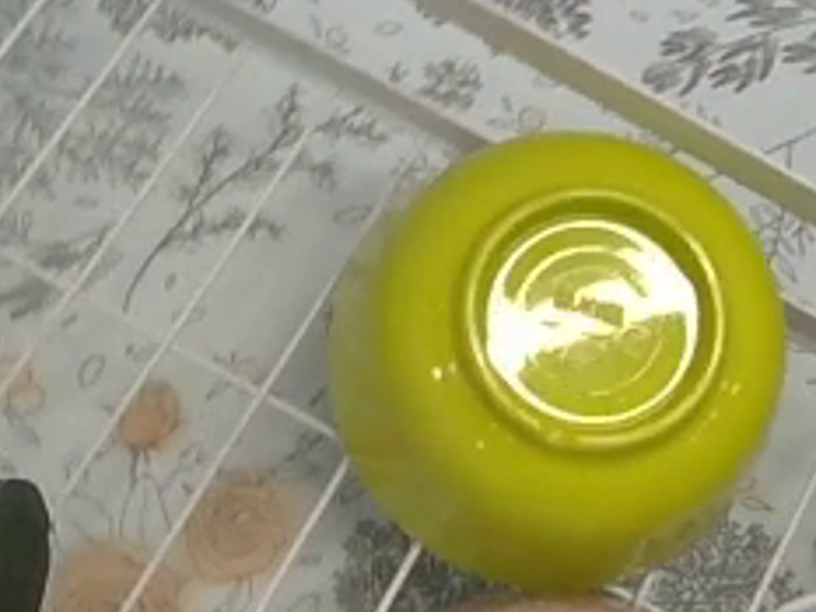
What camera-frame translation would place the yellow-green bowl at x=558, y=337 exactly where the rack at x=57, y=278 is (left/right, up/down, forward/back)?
Left by 13.2 cm / up by 1.7 cm / forward by 8.9 cm

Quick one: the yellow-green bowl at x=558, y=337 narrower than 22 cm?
Yes

